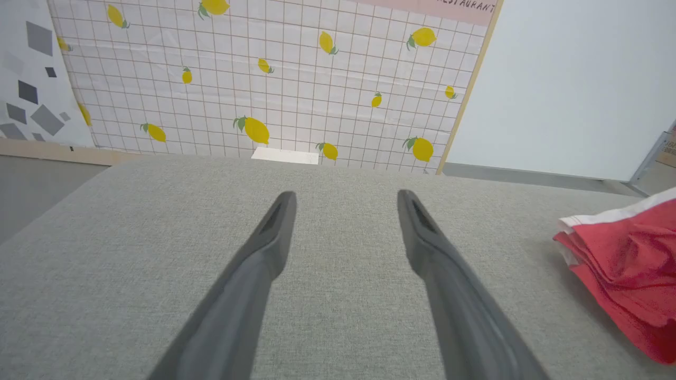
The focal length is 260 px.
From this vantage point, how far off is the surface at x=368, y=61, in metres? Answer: ~0.798 metres
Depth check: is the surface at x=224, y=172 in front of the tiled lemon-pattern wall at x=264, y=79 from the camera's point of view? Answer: yes
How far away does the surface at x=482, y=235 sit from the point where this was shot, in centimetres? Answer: ~31.1 centimetres
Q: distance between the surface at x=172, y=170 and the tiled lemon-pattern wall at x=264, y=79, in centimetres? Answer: ~54.3 centimetres
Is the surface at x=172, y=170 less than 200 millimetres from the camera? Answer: no
